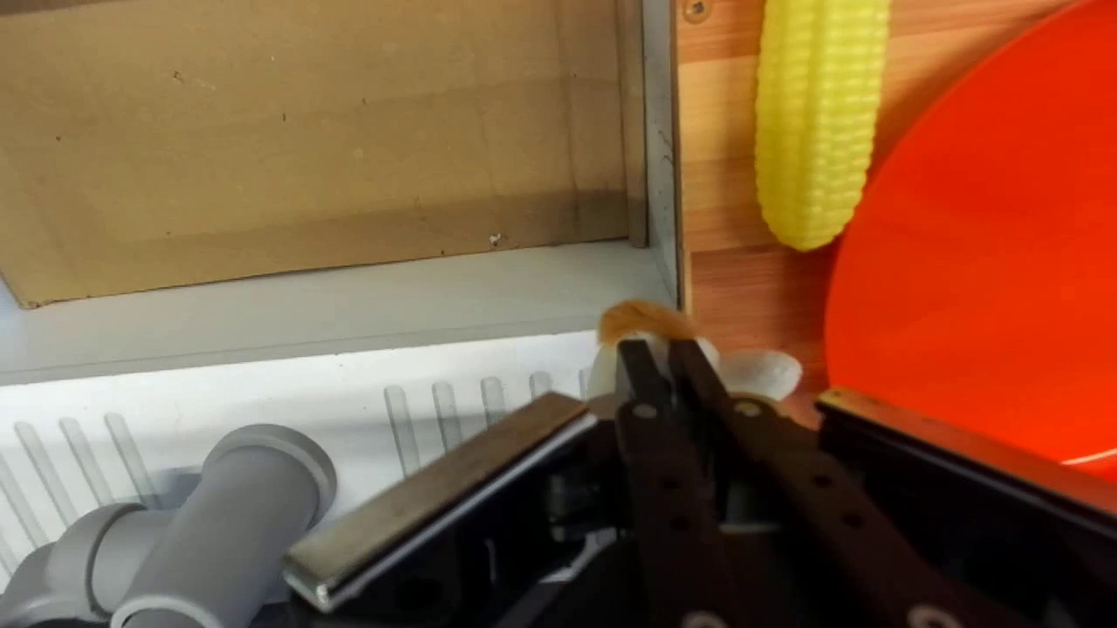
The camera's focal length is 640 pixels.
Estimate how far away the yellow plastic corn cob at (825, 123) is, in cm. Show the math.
True span ≈ 3.1 cm
Edges: (756, 117), (875, 128)
Apparent span = √((875 - 756)² + (128 - 117)²) = 120 px
Distance = focal length × true span / apparent span = 640 × 3.1 / 120 = 16.5 cm
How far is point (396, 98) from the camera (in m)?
0.290
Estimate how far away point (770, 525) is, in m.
0.101
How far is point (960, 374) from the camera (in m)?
0.214
